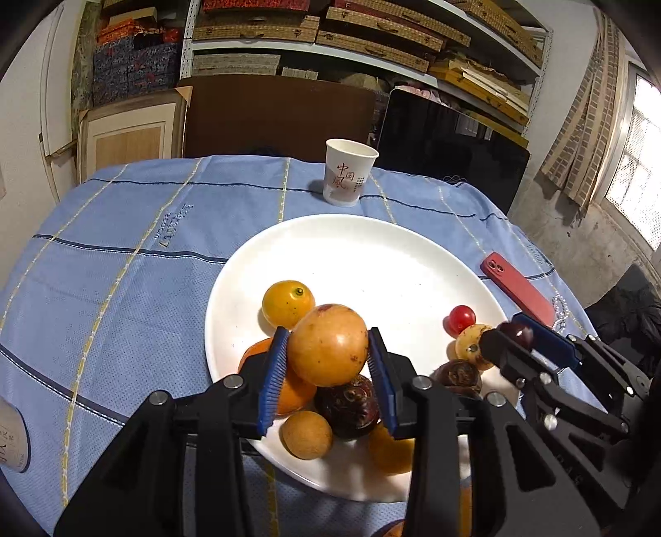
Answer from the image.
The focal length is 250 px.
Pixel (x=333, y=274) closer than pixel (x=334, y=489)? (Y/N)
N

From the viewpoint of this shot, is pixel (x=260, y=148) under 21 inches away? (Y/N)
N

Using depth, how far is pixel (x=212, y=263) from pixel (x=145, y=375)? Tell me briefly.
approx 4.8 inches

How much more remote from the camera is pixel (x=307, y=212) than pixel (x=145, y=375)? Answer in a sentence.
Pixel (x=307, y=212) is farther by 7.5 inches.

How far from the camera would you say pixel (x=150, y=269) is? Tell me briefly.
Roughly 8.0 inches from the viewpoint.

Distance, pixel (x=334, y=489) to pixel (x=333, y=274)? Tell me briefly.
Estimated: 7.0 inches.

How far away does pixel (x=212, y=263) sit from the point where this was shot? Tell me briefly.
8.8 inches or so.

